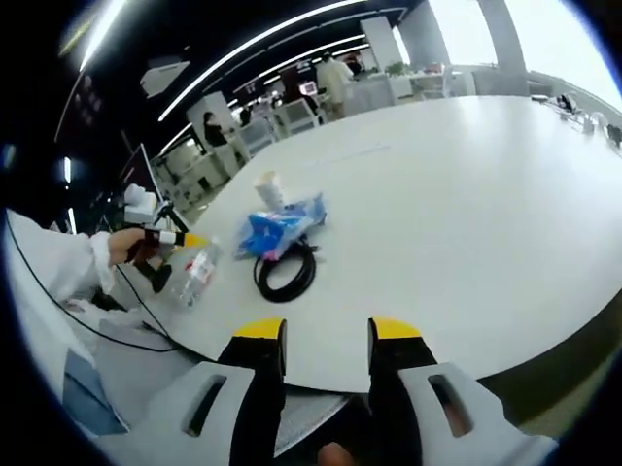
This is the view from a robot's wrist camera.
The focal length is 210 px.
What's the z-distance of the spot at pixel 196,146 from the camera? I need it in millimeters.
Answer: 4306 millimeters
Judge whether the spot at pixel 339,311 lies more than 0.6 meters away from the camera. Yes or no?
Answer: No
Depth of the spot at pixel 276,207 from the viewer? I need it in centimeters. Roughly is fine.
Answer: 48 centimeters
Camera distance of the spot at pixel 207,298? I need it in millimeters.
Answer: 344 millimeters
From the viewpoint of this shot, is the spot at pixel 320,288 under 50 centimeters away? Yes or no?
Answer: Yes
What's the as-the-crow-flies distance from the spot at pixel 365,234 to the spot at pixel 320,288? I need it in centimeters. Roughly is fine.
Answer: 11 centimeters
